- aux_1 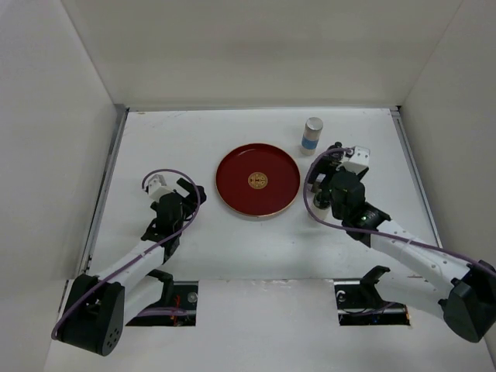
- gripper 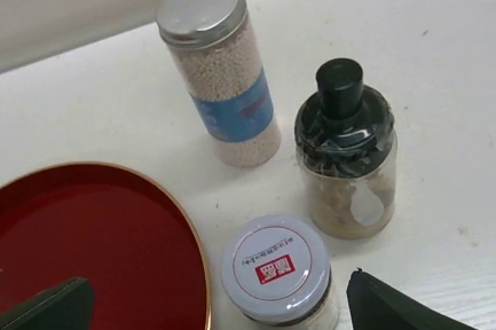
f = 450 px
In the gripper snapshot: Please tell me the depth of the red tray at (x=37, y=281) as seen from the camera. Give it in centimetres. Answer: approx. 40.0 cm
